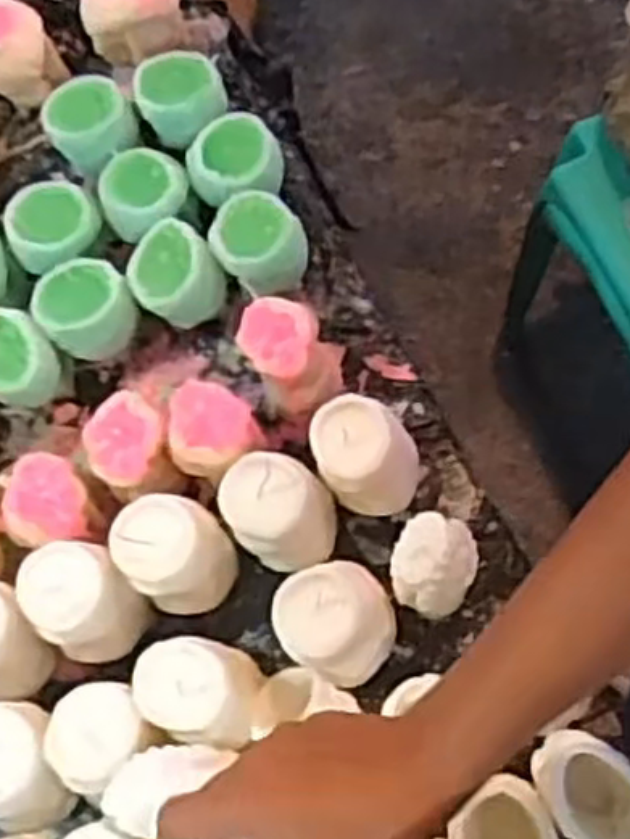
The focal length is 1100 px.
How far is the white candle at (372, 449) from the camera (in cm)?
76.6
